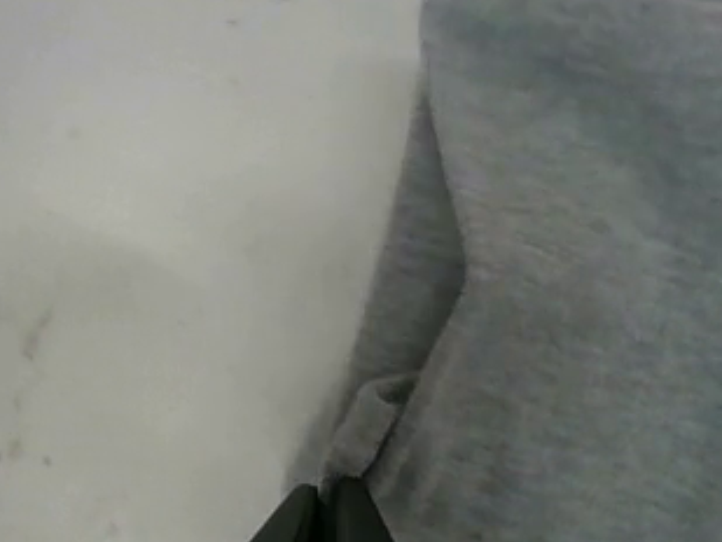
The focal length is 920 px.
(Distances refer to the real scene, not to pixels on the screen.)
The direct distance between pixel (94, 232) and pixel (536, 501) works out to 15cm.
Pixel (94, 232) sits 28cm from the camera.
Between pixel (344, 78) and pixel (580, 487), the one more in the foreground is pixel (580, 487).
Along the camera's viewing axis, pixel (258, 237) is 26cm out.
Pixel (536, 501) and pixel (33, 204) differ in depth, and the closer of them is pixel (536, 501).
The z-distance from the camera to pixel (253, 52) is 26cm.
